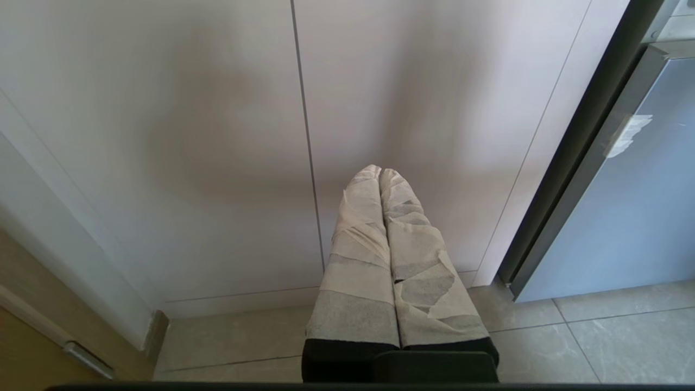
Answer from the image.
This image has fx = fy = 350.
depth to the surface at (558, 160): 80.6 centimeters
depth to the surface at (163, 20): 49.4 centimeters
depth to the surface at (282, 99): 60.2 centimeters
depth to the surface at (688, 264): 102.3 centimeters
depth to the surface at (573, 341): 100.9 centimeters
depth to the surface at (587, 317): 105.8 centimeters
